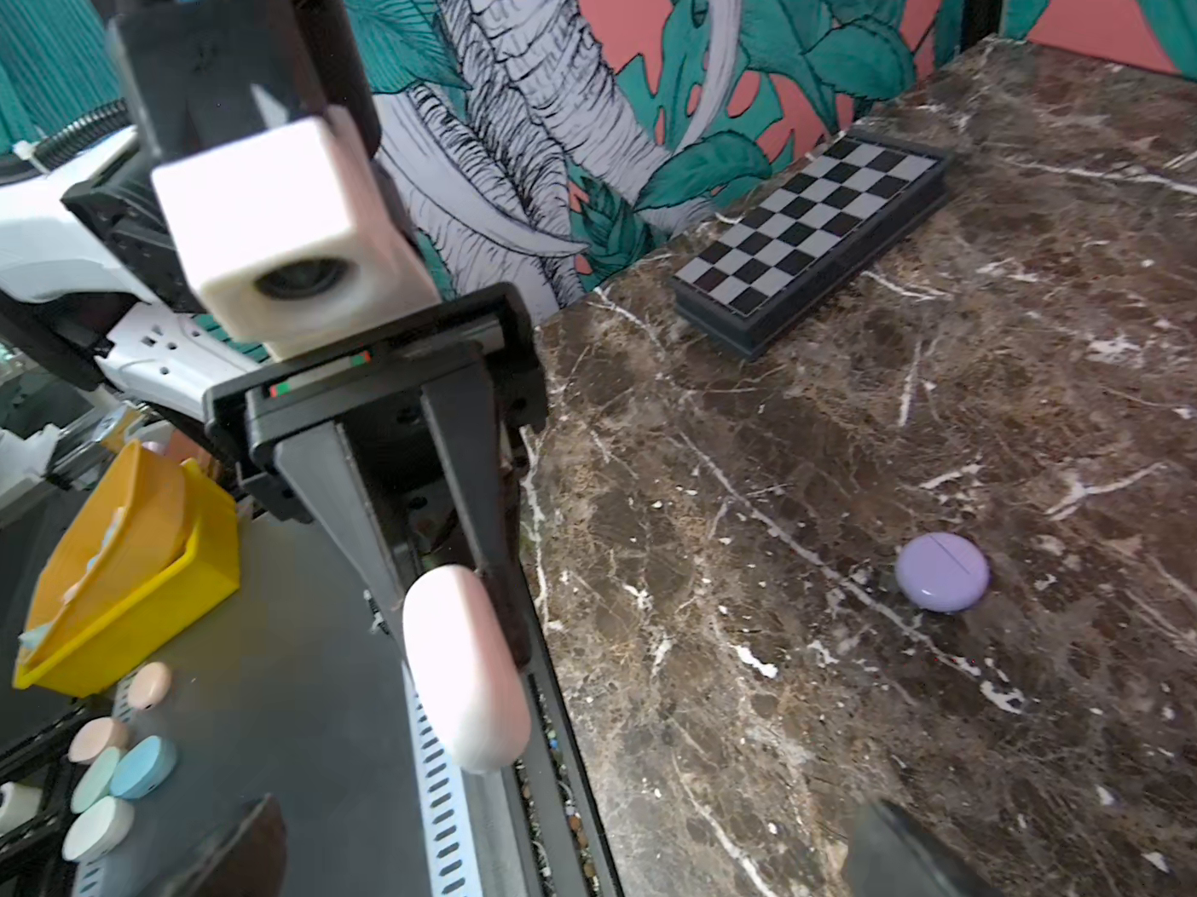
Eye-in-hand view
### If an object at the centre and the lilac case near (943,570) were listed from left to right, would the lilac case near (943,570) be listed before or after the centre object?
after

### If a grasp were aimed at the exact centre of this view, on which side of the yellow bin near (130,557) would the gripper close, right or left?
right

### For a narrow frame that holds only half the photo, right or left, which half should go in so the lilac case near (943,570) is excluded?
left

